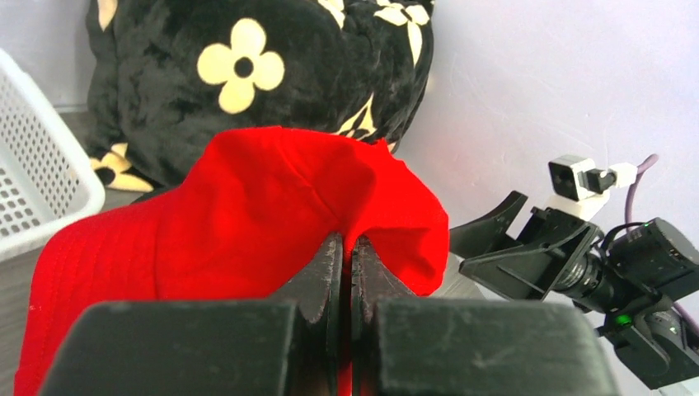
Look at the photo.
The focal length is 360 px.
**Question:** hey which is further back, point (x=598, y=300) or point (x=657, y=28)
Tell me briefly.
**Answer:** Probably point (x=657, y=28).

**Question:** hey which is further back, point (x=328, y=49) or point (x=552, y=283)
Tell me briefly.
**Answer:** Probably point (x=328, y=49).

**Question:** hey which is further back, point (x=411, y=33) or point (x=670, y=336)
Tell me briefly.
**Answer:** Probably point (x=411, y=33).

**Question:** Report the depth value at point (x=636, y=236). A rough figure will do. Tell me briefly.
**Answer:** Around 36 centimeters.

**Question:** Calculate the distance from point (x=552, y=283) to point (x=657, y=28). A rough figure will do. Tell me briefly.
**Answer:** approx 50 centimeters

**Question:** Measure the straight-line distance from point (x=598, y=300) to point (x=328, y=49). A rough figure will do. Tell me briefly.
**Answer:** Close to 47 centimeters.

